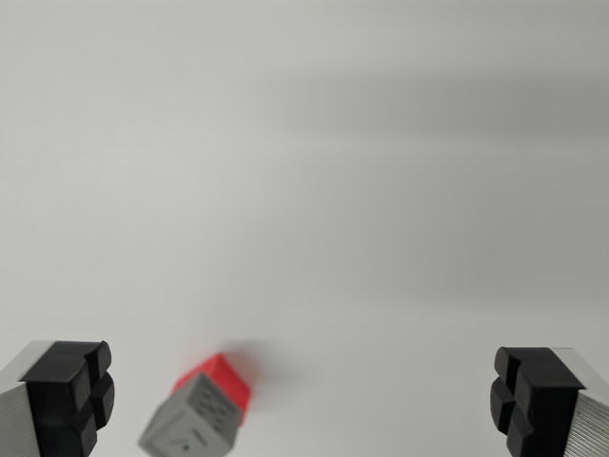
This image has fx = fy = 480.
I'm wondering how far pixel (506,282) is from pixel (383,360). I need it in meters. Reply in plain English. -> The distance of pixel (383,360) from pixel (506,282) is about 0.137 meters.
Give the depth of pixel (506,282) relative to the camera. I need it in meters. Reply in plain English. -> The camera is separated from pixel (506,282) by 0.448 meters.
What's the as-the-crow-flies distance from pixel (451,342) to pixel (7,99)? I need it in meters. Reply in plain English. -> The real-world distance between pixel (451,342) and pixel (7,99) is approximately 0.458 meters.
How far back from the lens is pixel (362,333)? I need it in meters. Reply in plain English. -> Judging by eye, pixel (362,333) is 0.463 meters from the camera.
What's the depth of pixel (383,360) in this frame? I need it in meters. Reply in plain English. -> Pixel (383,360) appears at a camera distance of 0.469 meters.
